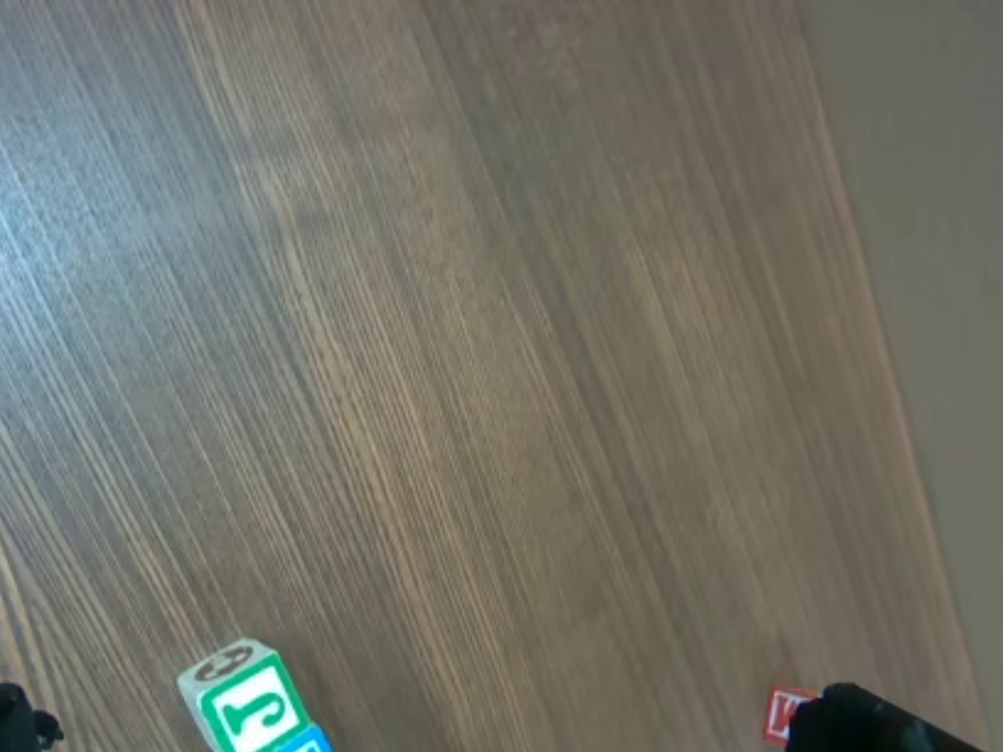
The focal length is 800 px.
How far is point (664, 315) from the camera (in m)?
0.406
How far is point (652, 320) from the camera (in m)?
0.401
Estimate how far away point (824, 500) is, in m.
0.464
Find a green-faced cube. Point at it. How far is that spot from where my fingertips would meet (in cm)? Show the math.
Where the fingertips would meet: pixel (421, 727), depth ≈ 9.5 cm
Green-faced cube: pixel (239, 691), depth ≈ 25.7 cm
Forward = object depth − fingertip depth = 25.7 − 9.5 = 16.2 cm
Right of the fingertips ≈ -6.0 cm
Down from the fingertips ≈ 4.6 cm
Distance = √(forward² + right² + down²) = √(16.2² + (-6.0)² + 4.6²) = 17.9 cm
